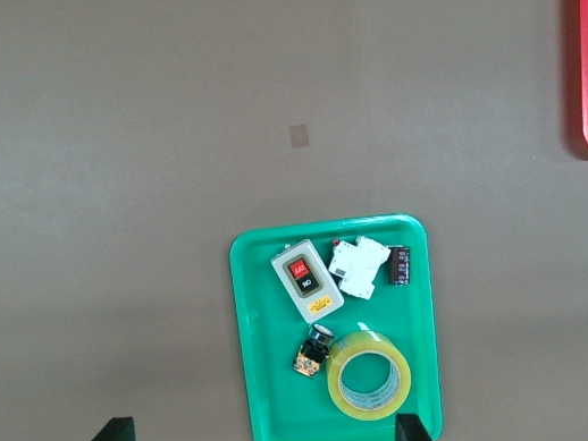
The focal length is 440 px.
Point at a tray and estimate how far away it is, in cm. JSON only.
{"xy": [297, 425], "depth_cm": 63.7}
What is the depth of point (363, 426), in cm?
63.6
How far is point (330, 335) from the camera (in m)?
0.601
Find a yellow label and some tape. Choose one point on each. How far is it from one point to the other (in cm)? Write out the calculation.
Yellow label: at (326, 300), depth ≈ 57.0 cm
Tape: at (376, 405), depth ≈ 59.3 cm
Offset across the image ≈ 15.9 cm
Depth offset = 59.3 − 57.0 = 2.3 cm
Straight-line distance = √(offset across the image² + depth offset²) = √(15.9² + 2.3²) = 16.1 cm
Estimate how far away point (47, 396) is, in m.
0.631
